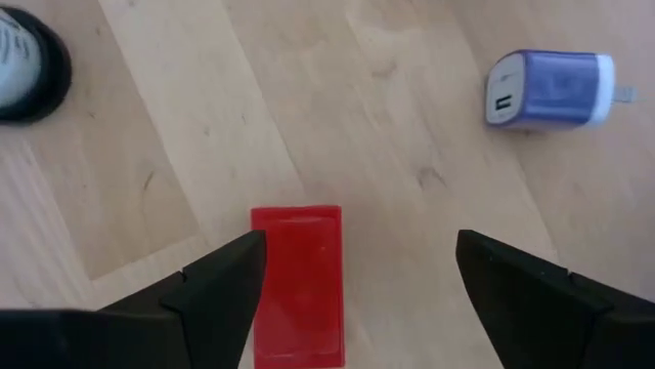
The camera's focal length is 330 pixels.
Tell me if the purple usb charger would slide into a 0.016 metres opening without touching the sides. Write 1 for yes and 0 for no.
0
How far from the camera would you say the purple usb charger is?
0.119 metres
